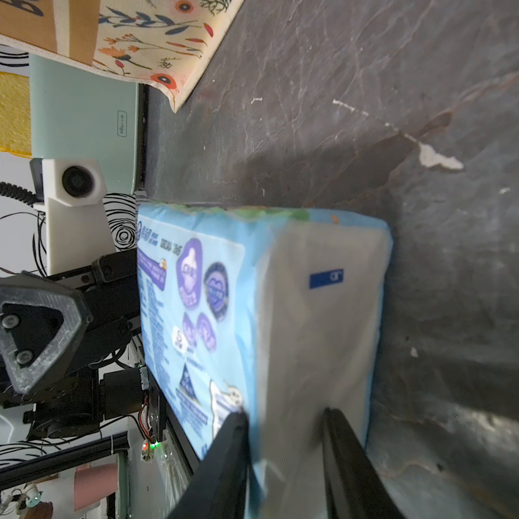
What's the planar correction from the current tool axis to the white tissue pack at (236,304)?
Left 14 mm / up 41 mm
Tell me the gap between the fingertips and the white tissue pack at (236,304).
Around 43 mm
